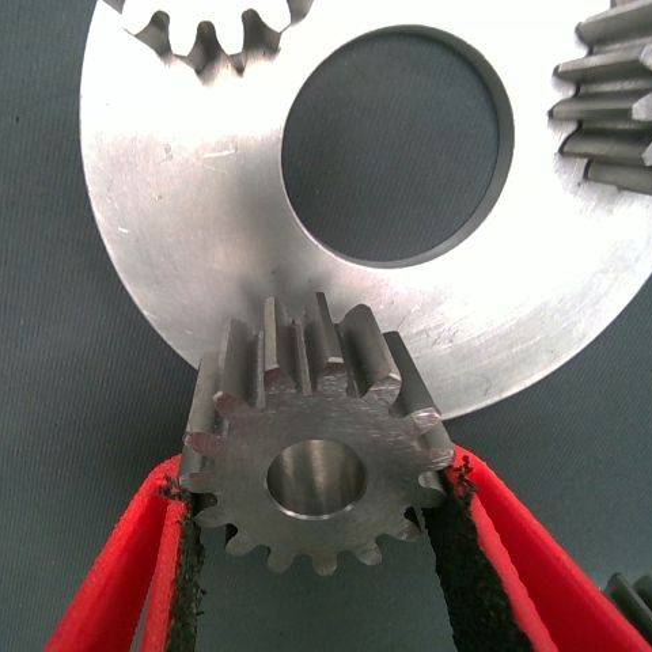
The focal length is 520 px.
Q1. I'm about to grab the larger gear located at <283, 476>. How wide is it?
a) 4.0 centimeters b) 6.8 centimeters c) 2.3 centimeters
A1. a

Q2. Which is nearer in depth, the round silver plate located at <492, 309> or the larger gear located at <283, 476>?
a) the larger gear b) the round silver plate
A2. a

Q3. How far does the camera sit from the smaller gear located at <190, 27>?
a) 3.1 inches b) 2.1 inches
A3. a

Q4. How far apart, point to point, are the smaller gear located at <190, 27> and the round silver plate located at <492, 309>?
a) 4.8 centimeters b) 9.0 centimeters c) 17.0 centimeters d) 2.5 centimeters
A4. b

